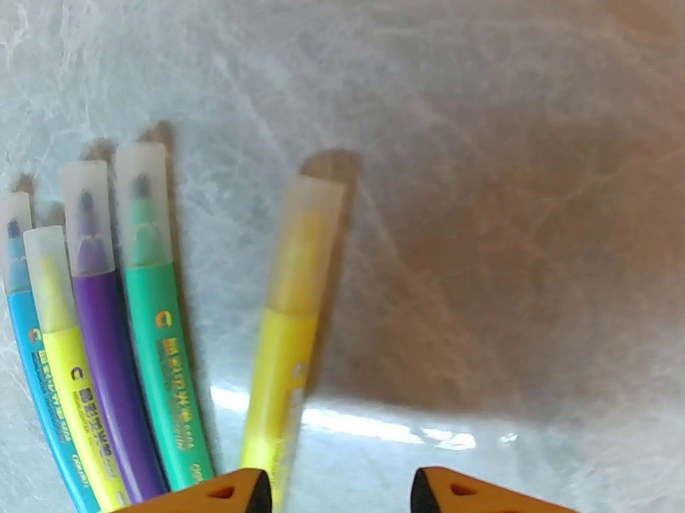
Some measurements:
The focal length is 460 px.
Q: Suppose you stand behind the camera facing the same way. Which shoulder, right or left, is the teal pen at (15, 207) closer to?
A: Left.
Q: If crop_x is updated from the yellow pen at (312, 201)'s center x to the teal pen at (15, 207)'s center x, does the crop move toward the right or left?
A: Left.
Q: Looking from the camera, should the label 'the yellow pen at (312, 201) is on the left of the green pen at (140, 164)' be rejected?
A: Yes.
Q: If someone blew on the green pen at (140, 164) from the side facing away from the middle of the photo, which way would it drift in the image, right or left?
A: Right.
